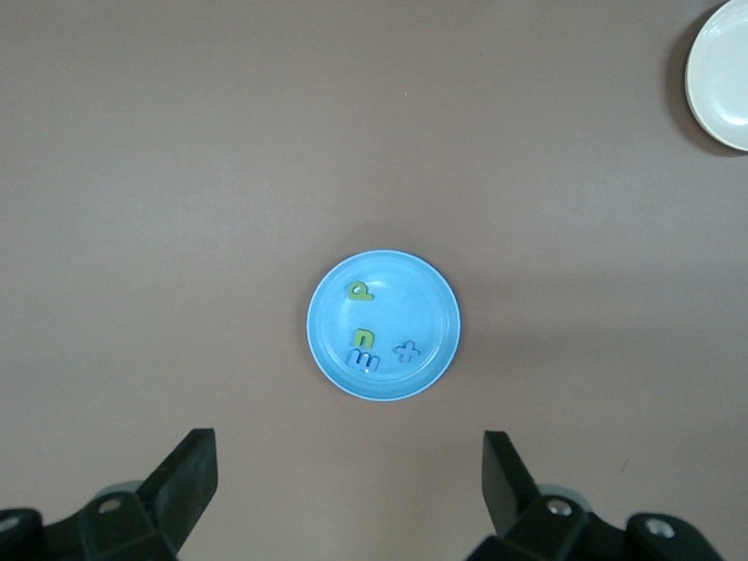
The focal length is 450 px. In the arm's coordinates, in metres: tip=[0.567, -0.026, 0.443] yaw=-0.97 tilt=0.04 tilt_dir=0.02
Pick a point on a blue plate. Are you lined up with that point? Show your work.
Blue plate: at (382, 320)
Spot straight below the gripper: (363, 314)
Error right in the picture ≈ 0.026 m
Error up in the picture ≈ -0.009 m
Picture right, in the arm's axes = (cos(yaw), sin(yaw)) = (cos(-0.97), sin(-0.97)) = (0.565, -0.825)
Picture up, in the arm's axes = (-sin(yaw), cos(yaw)) = (0.825, 0.565)
Move = error right · picture right + error up · picture up = 0.026 · (0.565, -0.825) + (-0.009) · (0.825, 0.565) = (0.007, -0.027) m
Target = tip + move = (0.567, -0.026) + (0.007, -0.027) = (0.574, -0.053) m
Distance to move = √(0.007² + (-0.027)²) = 0.028 m
Lined up (within 0.02 m)? 0.028 ≥ 0.02, so no
